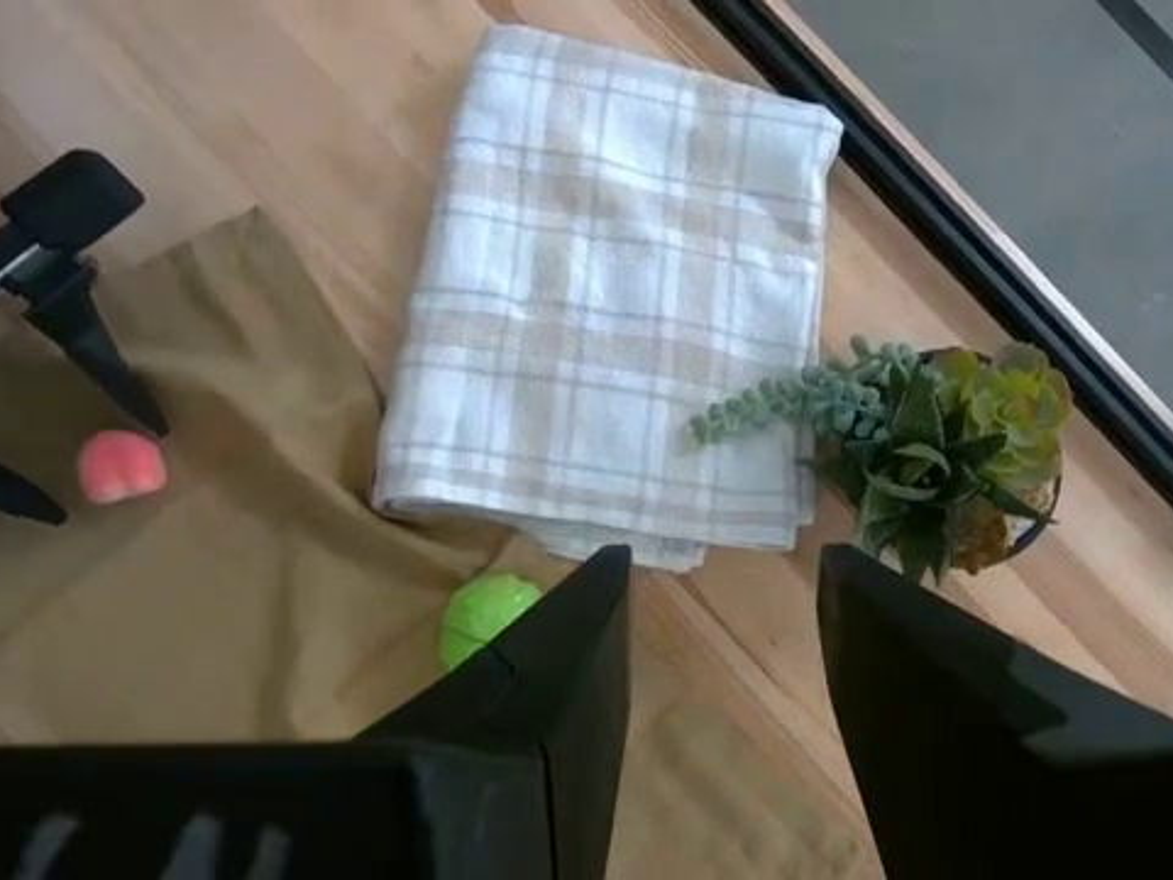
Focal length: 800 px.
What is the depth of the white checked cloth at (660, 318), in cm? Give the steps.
Actual size ~ 19.9 cm
Edges: (423, 263), (816, 355)
Apparent size = sqrt((816 - 423)**2 + (355 - 263)**2) = 404 px
Distance = focal length * actual size / apparent size = 800 * 19.9 / 404 = 39.4 cm
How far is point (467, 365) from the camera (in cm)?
36.9
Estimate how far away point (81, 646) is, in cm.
34.1
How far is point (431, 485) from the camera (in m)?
0.348
